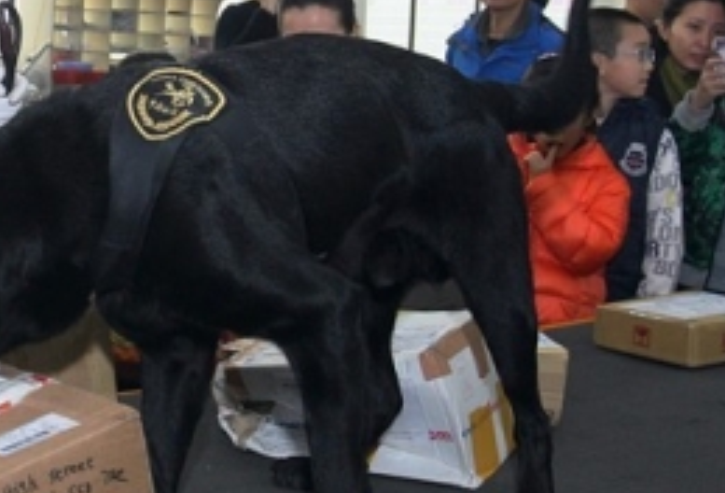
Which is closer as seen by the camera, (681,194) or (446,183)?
(446,183)

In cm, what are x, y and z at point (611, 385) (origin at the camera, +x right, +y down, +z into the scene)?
(47, 26, 268)

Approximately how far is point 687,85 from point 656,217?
2.36 ft

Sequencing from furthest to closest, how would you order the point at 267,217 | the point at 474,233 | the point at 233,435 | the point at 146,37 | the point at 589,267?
the point at 146,37, the point at 589,267, the point at 233,435, the point at 474,233, the point at 267,217

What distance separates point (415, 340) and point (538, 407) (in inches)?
12.3

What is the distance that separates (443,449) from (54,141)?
80cm

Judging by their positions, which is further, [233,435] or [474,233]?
[233,435]

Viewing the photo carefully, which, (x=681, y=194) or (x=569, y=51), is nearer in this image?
(x=569, y=51)

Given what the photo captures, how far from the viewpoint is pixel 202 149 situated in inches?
61.1

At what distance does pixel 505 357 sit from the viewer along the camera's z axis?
187 cm

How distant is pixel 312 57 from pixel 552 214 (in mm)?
1292

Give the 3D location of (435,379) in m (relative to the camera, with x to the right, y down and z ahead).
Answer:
(0.10, 0.19, 2.01)

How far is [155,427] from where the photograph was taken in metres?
1.80

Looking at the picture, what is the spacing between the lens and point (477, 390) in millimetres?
2127

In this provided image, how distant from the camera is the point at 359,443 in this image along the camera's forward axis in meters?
1.58

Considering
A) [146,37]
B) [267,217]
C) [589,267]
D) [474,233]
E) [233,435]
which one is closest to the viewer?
[267,217]

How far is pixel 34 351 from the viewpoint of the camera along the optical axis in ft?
6.48

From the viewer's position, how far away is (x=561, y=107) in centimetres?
207

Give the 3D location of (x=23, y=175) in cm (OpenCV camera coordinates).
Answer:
(-41, -9, 159)

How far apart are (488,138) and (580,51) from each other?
0.29 metres

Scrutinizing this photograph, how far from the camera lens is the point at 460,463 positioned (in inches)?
81.3

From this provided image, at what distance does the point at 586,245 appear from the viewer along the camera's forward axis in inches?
119

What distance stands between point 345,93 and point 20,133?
42cm
